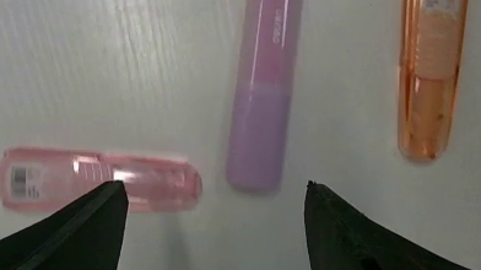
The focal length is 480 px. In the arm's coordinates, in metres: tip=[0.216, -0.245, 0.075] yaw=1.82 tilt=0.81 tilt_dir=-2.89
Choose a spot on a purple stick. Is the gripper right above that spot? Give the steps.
Purple stick: at (268, 53)
Where the gripper would land: (219, 167)
Error right in the image ≈ 0.022 m
Error up in the image ≈ 0.049 m
Image right, in the arm's axes = (cos(yaw), sin(yaw)) = (cos(1.82), sin(1.82)) = (-0.247, 0.969)
Image up, in the arm's axes = (-sin(yaw), cos(yaw)) = (-0.969, -0.247)
Move = error right * image right + error up * image up = 0.022 * (-0.247, 0.969) + 0.049 * (-0.969, -0.247) = (-0.053, 0.009) m
Target = tip + move = (0.216, -0.245) + (-0.053, 0.009) = (0.163, -0.236) m
Distance to move = sqrt((-0.053)^2 + 0.009^2) = 0.054 m
Lined up (within 0.02 m)? 0.054 >= 0.02, so no
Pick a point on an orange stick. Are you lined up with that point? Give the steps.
Orange stick: at (433, 61)
Where the gripper would land: (219, 167)
Error right in the image ≈ 0.094 m
Error up in the image ≈ 0.045 m
Image right, in the arm's axes = (cos(yaw), sin(yaw)) = (cos(1.82), sin(1.82)) = (-0.247, 0.969)
Image up, in the arm's axes = (-sin(yaw), cos(yaw)) = (-0.969, -0.247)
Move = error right * image right + error up * image up = 0.094 * (-0.247, 0.969) + 0.045 * (-0.969, -0.247) = (-0.067, 0.080) m
Target = tip + move = (0.216, -0.245) + (-0.067, 0.080) = (0.149, -0.165) m
Distance to move = sqrt((-0.067)^2 + 0.080^2) = 0.104 m
Lined up (within 0.02 m)? 0.104 >= 0.02, so no
